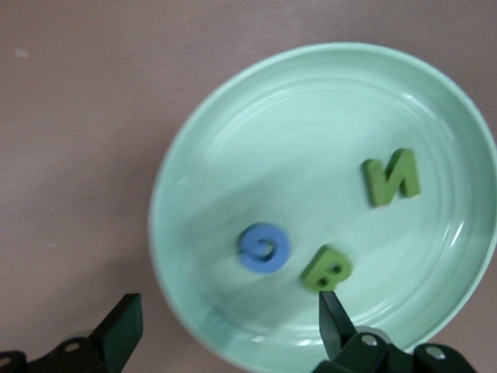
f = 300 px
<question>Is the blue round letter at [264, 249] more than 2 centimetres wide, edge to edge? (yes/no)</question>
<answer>yes</answer>
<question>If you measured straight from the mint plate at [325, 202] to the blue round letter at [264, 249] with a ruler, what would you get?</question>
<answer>4.8 centimetres</answer>
